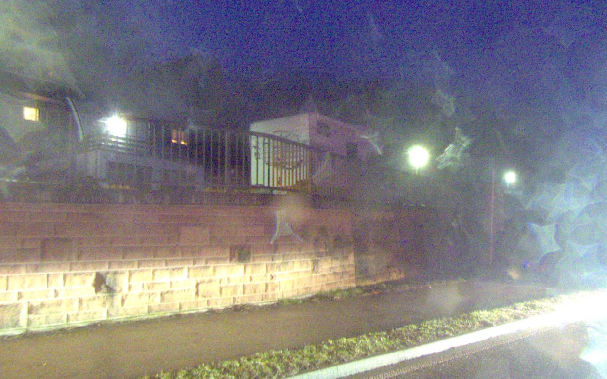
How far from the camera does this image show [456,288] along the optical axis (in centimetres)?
979

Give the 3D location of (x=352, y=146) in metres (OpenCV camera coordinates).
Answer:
(1.65, -1.36, 15.95)

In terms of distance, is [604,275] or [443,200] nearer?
[604,275]

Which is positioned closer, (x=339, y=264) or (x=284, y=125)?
(x=339, y=264)

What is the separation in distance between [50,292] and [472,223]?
1748cm

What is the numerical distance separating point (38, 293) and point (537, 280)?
10.5 meters

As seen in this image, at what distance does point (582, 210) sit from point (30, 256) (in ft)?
213

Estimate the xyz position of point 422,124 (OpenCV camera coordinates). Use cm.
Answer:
(1687, -893, 6813)

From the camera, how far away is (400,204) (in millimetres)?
13153

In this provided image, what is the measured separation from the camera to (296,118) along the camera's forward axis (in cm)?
1400

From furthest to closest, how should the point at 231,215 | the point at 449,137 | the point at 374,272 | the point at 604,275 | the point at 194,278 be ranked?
the point at 449,137, the point at 604,275, the point at 374,272, the point at 231,215, the point at 194,278

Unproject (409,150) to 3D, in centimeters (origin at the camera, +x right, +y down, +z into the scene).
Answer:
(1582, -563, 7135)

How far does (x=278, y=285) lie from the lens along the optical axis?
7.95 meters

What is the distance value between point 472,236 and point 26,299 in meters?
17.3

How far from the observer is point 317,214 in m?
9.30

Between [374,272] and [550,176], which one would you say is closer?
[374,272]

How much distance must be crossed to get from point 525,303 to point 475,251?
12.4m

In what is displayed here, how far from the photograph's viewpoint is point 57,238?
6.02 metres

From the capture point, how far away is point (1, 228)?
18.6 feet

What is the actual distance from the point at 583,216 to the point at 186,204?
61009mm

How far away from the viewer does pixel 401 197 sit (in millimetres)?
14043

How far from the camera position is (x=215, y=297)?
23.8 ft

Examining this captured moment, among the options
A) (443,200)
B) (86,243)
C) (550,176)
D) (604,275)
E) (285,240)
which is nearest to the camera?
(86,243)
